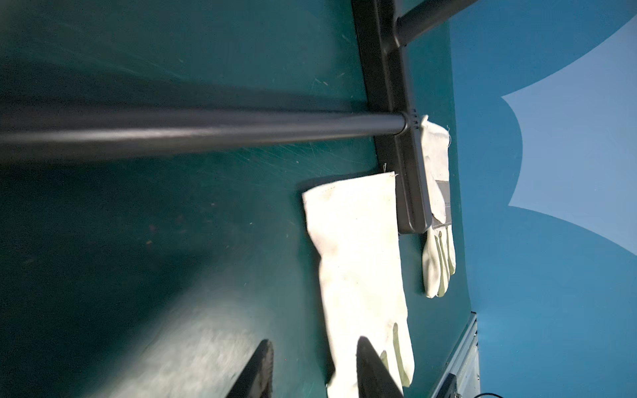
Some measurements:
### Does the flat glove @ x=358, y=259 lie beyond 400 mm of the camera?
No

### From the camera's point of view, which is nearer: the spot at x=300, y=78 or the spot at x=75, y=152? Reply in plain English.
Of the spot at x=300, y=78 and the spot at x=75, y=152, the one in front from the camera's view is the spot at x=75, y=152.

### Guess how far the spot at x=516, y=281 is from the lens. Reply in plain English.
Looking through the camera, the spot at x=516, y=281 is about 495 mm away.

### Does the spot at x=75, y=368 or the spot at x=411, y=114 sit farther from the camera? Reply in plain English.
Depth comparison of the spot at x=75, y=368 and the spot at x=411, y=114: the farther is the spot at x=411, y=114.

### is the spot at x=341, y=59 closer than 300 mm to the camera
Yes

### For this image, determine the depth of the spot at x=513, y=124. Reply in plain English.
The depth of the spot at x=513, y=124 is 454 mm.

